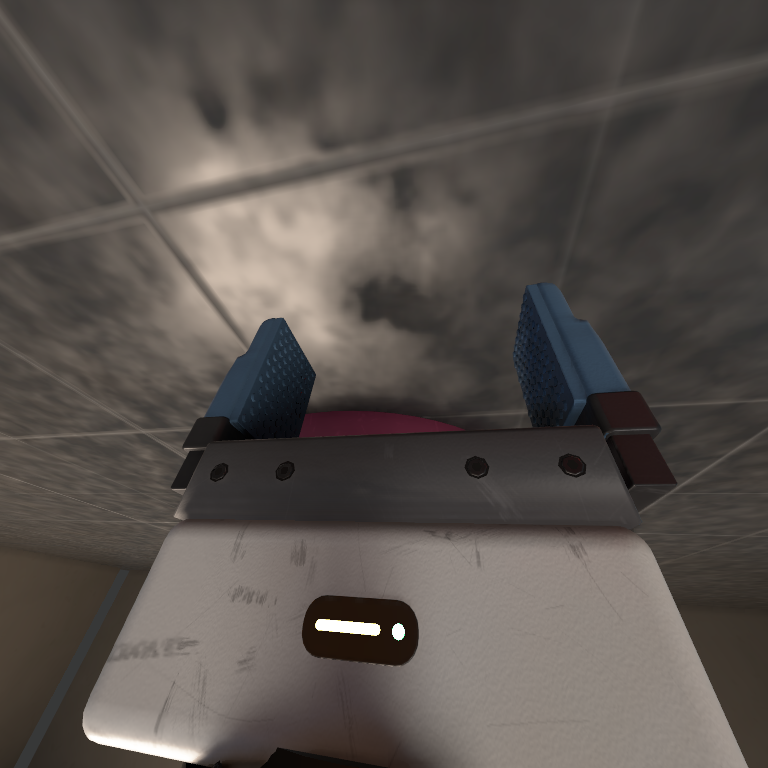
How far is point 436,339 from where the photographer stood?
29.5 centimetres

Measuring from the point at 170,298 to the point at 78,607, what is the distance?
3672 mm

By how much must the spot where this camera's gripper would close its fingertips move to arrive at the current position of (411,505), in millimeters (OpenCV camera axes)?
(-2, 44, -71)

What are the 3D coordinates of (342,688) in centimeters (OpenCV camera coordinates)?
(-0.6, 4.5, 4.3)

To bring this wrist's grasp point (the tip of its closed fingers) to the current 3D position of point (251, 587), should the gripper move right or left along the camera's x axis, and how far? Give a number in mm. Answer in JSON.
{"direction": "left", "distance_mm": 32}

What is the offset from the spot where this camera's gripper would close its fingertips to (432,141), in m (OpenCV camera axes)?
(0.021, -0.123, 0.045)

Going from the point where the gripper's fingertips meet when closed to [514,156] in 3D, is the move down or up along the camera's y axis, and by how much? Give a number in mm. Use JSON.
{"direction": "up", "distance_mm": 116}

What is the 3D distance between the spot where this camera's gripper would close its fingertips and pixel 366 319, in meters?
0.159

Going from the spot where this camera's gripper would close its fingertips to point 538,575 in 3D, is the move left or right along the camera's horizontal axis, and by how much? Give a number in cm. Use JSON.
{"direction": "right", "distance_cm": 1.7}

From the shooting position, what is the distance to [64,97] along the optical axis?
171 millimetres

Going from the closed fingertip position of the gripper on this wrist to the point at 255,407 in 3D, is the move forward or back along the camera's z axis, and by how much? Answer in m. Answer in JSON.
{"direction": "back", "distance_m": 0.028}

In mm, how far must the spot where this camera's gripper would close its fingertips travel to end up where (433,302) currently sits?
146

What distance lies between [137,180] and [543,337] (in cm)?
27.4

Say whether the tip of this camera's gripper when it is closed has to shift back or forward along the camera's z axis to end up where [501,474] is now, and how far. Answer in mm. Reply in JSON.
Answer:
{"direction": "back", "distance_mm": 71}

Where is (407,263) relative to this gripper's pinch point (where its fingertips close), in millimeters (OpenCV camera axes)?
(11, -75, 105)

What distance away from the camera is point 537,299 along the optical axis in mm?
99

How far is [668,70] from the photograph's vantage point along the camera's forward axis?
147mm

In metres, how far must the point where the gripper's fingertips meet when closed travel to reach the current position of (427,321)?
0.157

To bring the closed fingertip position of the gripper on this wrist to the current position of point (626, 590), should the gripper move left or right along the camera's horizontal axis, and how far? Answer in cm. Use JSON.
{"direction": "right", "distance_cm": 2.8}

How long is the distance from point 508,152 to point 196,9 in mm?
173
